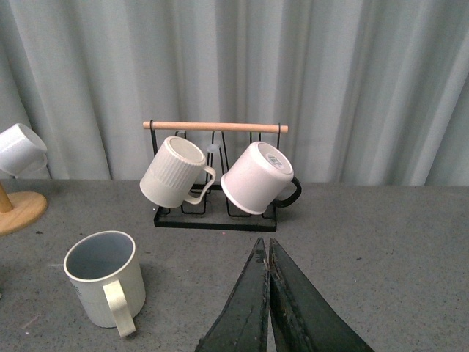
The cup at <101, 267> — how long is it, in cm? around 12.3 cm
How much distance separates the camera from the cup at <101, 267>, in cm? around 40.0 cm
